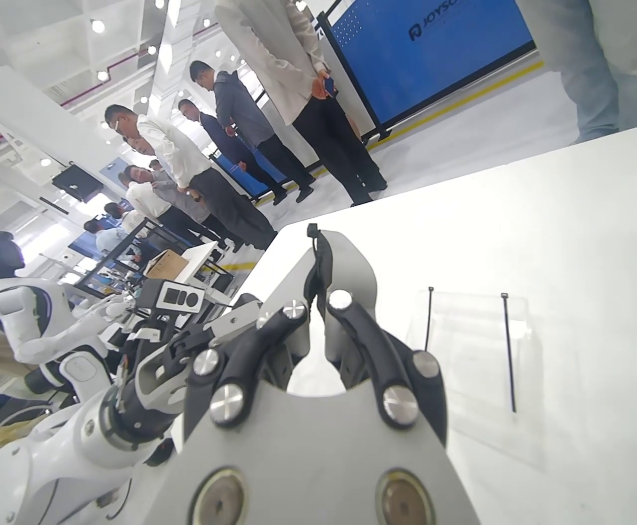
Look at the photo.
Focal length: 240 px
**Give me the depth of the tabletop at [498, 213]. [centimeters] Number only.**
29.8

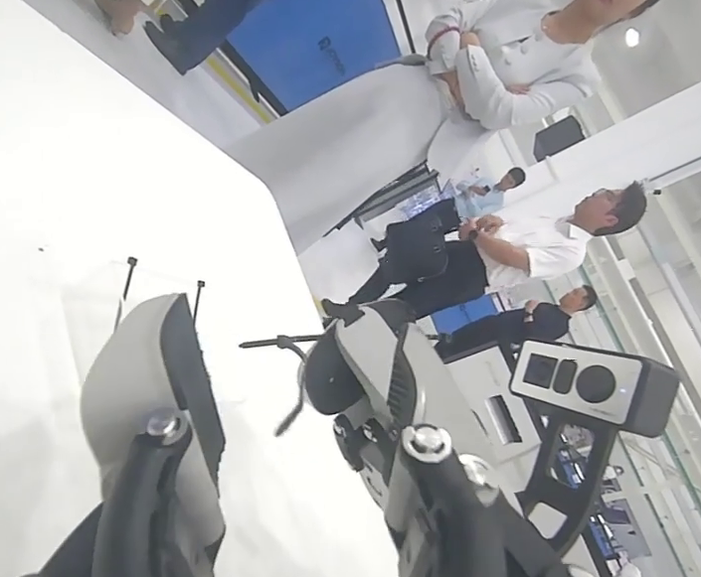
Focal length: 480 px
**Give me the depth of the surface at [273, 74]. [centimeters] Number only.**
272.8

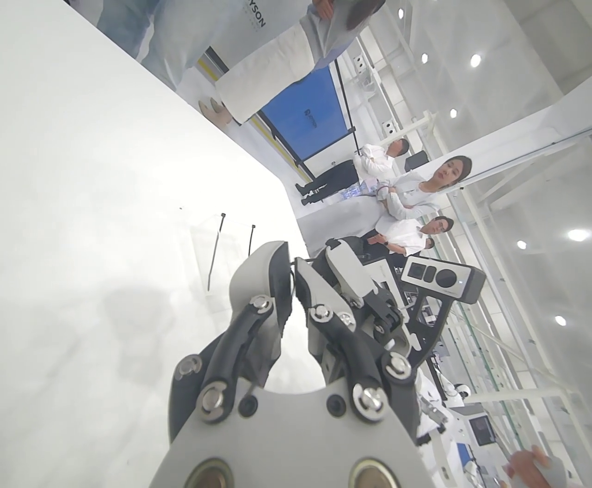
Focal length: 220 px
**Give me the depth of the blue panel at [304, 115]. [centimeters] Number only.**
248.1

